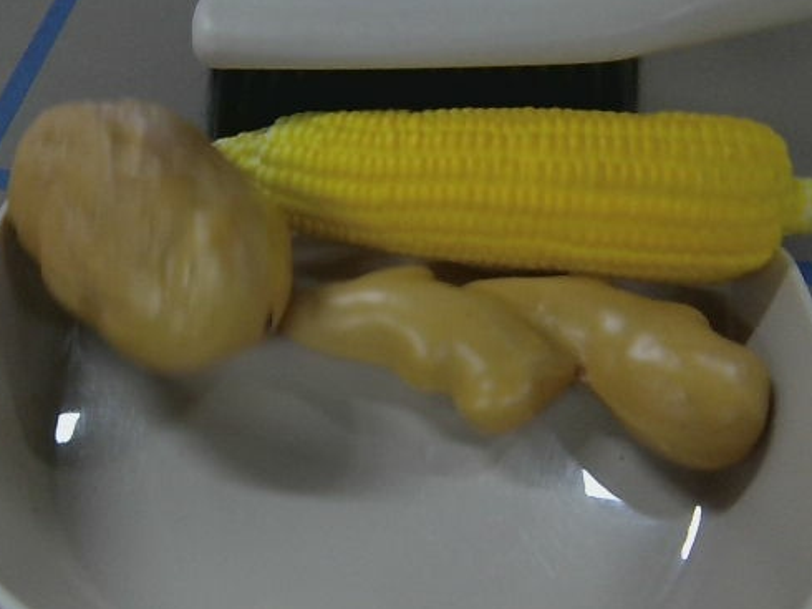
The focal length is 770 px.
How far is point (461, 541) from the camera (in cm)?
20.6
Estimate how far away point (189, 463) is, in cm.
22.0
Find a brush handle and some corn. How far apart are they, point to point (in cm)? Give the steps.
Brush handle: pixel (620, 14), depth ≈ 19.4 cm
Corn: pixel (663, 196), depth ≈ 19.8 cm
Gap in the image plane ≈ 4.7 cm
Depth gap = 19.8 - 19.4 = 0.4 cm
Straight-line distance = √(gap in the image plane² + depth gap²) = √(4.7² + 0.4²) = 4.7 cm
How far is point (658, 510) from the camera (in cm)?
21.0
